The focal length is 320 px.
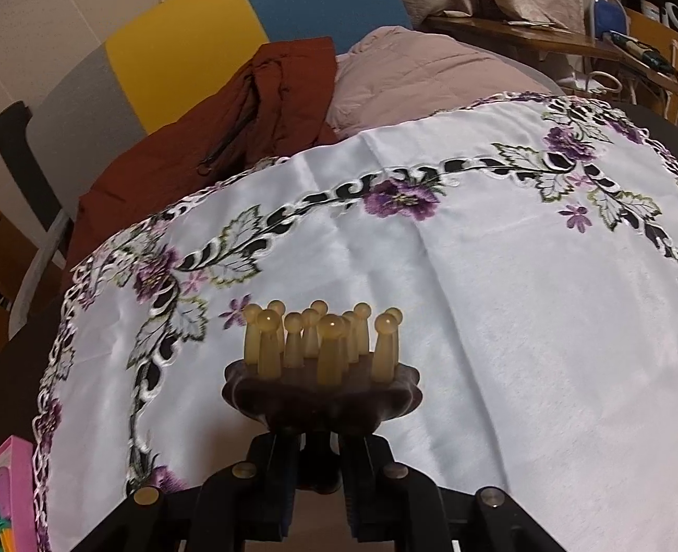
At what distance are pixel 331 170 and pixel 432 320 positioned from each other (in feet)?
0.598

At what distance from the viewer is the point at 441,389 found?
0.149 meters

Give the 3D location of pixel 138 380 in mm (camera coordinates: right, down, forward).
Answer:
(-149, 74, 196)

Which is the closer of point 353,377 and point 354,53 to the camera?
point 353,377

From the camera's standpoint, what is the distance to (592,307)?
0.497ft

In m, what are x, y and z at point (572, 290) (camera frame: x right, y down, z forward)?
(0.146, 0.003, 0.162)

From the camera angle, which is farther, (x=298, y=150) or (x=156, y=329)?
(x=298, y=150)

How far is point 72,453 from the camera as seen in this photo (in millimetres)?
167

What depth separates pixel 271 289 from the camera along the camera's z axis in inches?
8.51

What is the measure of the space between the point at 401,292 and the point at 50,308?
47.1cm

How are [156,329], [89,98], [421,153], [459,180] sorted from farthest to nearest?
[89,98] > [421,153] > [459,180] > [156,329]

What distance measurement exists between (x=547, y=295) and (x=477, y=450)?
10.2 cm

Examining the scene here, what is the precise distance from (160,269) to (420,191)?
0.793 feet

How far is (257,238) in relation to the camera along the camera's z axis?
0.845ft

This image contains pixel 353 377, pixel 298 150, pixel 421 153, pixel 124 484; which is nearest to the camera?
pixel 353 377

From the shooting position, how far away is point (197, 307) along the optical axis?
224 mm

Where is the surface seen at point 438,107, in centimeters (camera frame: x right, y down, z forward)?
(14.0, -23.9, 38.9)

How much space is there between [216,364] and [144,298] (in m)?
0.125

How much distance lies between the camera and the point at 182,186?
0.478m

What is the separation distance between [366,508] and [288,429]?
0.119ft

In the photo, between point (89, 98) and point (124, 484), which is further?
point (89, 98)

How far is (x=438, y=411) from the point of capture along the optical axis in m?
0.142

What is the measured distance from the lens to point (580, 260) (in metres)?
0.173
